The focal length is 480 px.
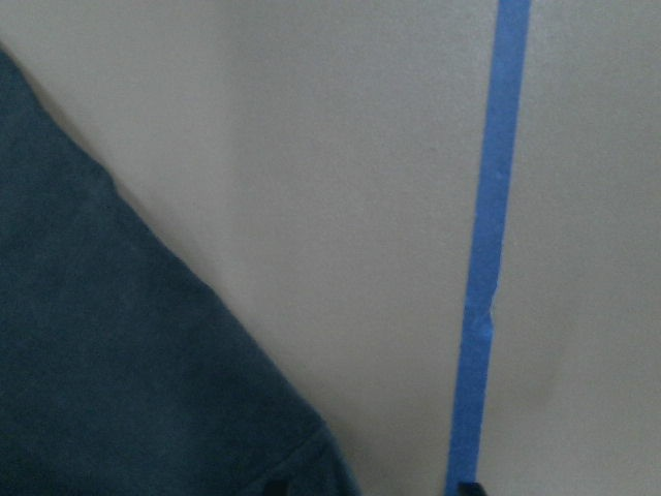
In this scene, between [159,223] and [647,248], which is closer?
[647,248]

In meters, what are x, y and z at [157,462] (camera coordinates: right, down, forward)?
(-0.063, 0.078, 0.171)

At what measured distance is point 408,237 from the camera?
162mm

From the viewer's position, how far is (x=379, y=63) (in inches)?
6.32

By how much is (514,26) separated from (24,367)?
21.0 centimetres

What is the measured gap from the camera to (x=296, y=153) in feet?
0.543

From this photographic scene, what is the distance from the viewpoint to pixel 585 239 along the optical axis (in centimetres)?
15.4

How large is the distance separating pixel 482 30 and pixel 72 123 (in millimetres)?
149

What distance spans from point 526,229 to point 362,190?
5.5cm

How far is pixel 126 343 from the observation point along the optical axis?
0.173 meters

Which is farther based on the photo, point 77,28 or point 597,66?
point 77,28

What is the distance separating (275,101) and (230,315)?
0.251 ft

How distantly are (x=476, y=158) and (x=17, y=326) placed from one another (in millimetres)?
176

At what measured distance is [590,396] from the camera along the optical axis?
6.15 inches

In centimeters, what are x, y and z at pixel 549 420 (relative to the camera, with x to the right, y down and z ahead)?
(7.2, 5.8, 15.8)

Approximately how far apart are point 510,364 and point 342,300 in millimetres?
60

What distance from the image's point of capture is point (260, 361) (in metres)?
0.167

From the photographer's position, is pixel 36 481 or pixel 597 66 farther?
pixel 36 481

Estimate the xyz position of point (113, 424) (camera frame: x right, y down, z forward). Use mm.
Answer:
(-80, 65, 173)

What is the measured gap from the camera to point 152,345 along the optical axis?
0.172 meters

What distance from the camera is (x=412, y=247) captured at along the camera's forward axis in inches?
6.37
